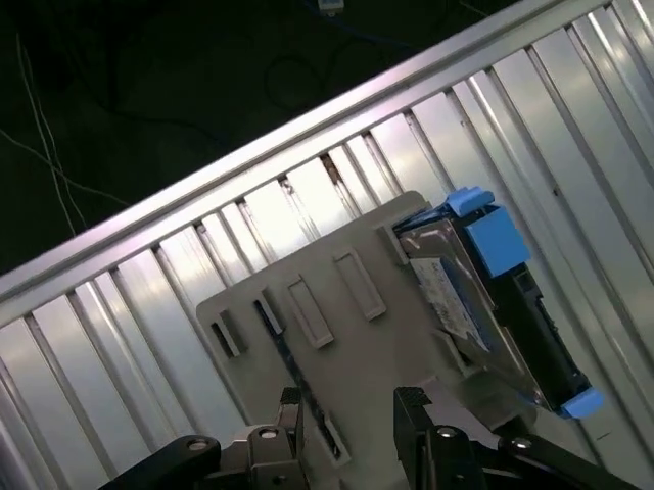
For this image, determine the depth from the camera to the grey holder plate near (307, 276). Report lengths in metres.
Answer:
0.328 m
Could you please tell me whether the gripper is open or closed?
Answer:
The gripper is open, with a gap between its two black fingers.
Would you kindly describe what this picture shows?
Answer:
A black two-fingered gripper is positioned over a grey slotted plate holding a metal drive-like device with blue plastic parts, all on a ridged silver metal surface with a dark area and cables beyond it.
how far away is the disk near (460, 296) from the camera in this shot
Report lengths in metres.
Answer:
0.221 m
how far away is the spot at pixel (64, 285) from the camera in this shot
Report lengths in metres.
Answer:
0.333 m
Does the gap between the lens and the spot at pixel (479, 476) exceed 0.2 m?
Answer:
nope
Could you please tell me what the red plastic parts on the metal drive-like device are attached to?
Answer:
They are blue, not red.
